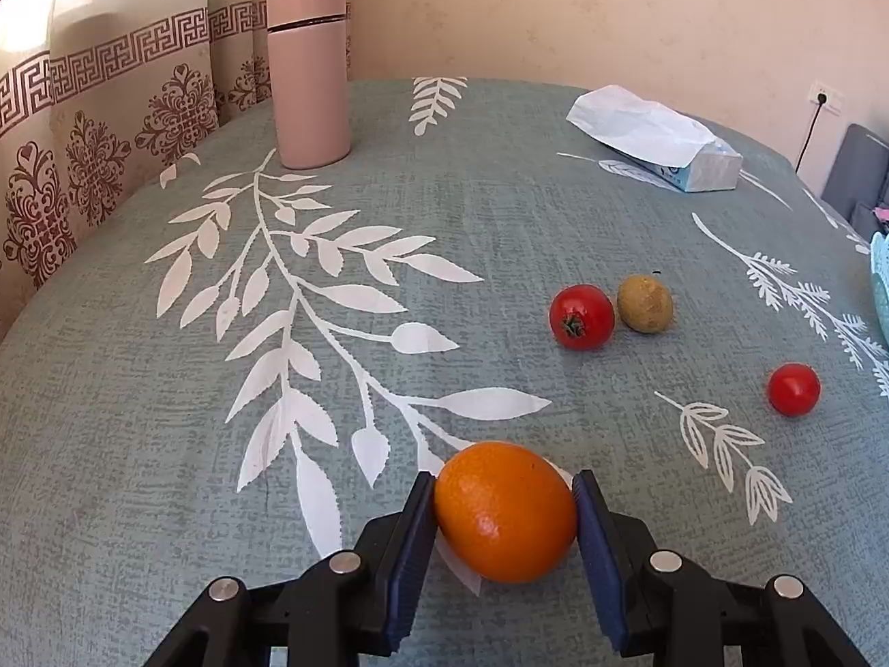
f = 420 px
Any idea how far the small tomato at pixel (794,389) is from the tissue box at pixel (673,144), in cm?
23.9 centimetres

Please give distance of the orange at pixel (506,512) from the large tomato at pixel (581,316). Give it in cm.
9.7 centimetres

From the pink tumbler at pixel (309,76), how far is the kiwi at pixel (644,304), in cm?
29.6 centimetres

What does the orange measure across, in cm?
4.0 centimetres

